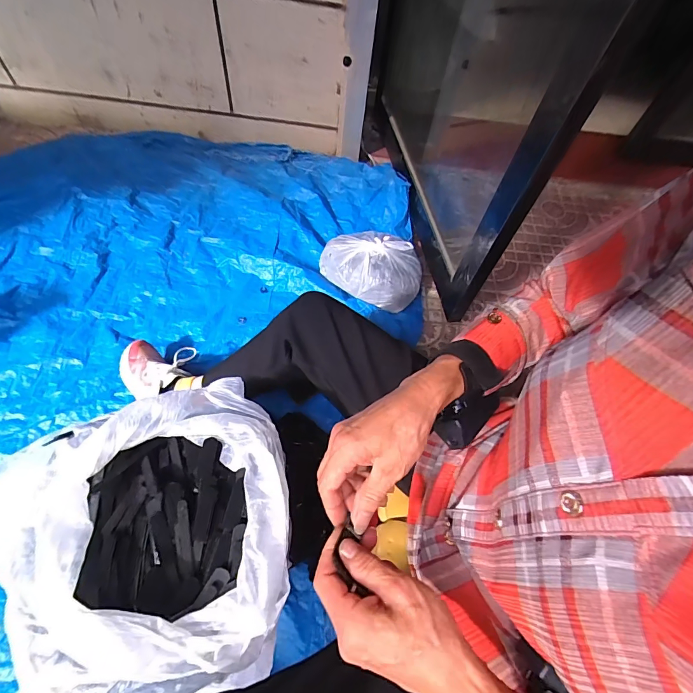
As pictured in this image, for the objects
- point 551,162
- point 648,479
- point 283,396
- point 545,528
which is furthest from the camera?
point 283,396

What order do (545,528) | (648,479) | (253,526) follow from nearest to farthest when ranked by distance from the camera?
1. (648,479)
2. (545,528)
3. (253,526)

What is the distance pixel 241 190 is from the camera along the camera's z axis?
1.166m

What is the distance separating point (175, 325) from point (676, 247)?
3.131 feet

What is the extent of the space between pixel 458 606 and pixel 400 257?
0.845 meters

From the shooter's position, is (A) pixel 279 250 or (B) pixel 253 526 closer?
(B) pixel 253 526

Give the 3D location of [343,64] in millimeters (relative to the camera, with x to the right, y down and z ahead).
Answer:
(-8, -817, 1091)

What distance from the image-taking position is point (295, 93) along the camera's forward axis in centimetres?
117.1

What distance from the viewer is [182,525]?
42.2cm

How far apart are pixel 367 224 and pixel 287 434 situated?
727 millimetres

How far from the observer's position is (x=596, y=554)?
18.5 cm

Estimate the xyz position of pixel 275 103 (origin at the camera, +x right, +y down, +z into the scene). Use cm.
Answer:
(-22.7, -77.5, 120.4)

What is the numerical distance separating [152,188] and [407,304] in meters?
0.851

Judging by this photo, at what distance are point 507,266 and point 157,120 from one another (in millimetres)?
1211

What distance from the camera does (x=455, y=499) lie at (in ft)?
1.156

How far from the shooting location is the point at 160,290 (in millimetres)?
976

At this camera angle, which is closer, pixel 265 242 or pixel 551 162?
pixel 551 162

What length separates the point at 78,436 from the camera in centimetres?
42.7

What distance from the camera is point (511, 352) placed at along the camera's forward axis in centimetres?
34.4

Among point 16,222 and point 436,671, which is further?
point 16,222

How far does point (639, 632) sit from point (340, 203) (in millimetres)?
1224

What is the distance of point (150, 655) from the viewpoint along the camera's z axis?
1.148ft

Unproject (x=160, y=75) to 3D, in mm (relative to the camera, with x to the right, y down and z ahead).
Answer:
(-545, -794, 1104)
